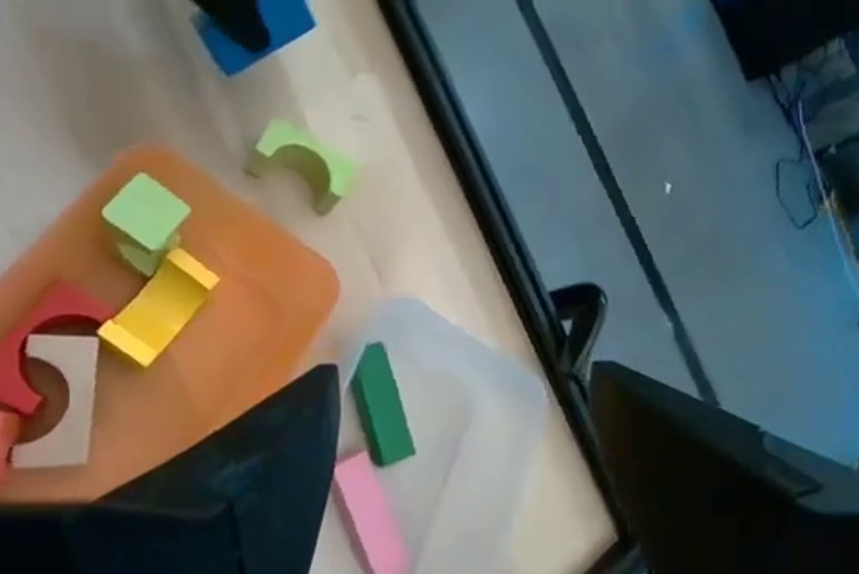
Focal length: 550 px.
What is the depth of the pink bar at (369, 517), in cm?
33.8
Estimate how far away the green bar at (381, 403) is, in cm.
34.4
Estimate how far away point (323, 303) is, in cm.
36.2
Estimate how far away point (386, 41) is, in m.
0.431
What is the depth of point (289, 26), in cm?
32.3
